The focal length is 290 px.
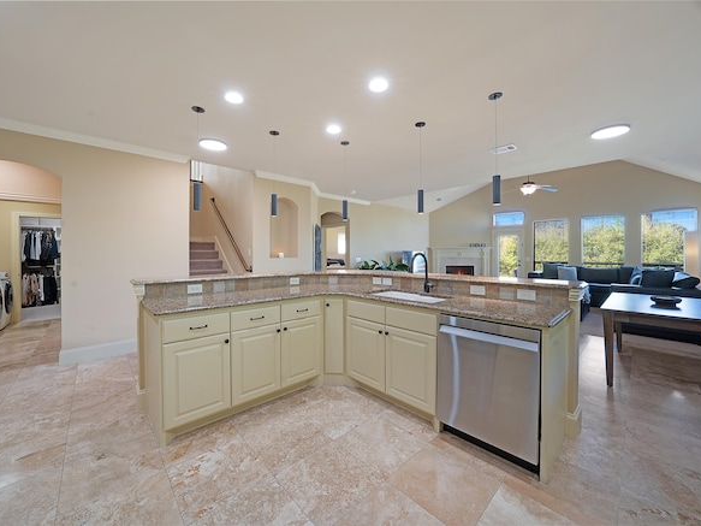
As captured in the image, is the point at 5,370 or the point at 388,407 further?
the point at 5,370

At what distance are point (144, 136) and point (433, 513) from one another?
4275mm

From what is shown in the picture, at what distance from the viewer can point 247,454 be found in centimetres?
184

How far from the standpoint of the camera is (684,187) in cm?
658

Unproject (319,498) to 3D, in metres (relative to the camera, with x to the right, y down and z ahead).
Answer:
(-0.16, 1.22, 1.51)

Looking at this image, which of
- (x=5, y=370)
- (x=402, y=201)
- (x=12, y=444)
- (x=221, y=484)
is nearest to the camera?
(x=221, y=484)

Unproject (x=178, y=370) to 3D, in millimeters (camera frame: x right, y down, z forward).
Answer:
(-1130, 702, 1916)

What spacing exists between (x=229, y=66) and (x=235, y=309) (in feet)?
5.76

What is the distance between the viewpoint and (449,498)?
1505 millimetres

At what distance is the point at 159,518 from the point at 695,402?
12.9ft

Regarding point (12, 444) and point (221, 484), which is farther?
point (12, 444)

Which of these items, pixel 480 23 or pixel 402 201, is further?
pixel 402 201

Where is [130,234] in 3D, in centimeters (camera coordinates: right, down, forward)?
(-277, -36, 367)

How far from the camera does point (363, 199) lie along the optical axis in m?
7.51

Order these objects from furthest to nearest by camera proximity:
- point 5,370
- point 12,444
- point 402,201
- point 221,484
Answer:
point 402,201 > point 5,370 > point 12,444 > point 221,484

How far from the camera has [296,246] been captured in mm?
5497

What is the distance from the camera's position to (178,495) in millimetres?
1530

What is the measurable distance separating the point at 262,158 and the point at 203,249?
319 centimetres

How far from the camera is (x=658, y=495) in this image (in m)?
1.51

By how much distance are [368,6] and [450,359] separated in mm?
2135

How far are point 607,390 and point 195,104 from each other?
4.57 m

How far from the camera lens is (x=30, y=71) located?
217cm

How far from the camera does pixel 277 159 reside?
13.8ft
